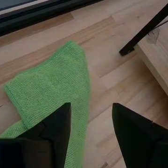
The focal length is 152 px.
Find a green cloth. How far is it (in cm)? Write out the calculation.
Location: (51, 96)
Edge pixels: (10, 99), (89, 106)
Apparent size = √((89 - 10)² + (106 - 99)²) = 79 px
Real size ≈ 10.1 cm
Distance from the camera = focal length × real size / apparent size = 152 × 10.1 / 79 = 19.4 cm
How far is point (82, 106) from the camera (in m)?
0.201
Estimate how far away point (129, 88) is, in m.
0.263
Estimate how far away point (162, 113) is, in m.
0.268
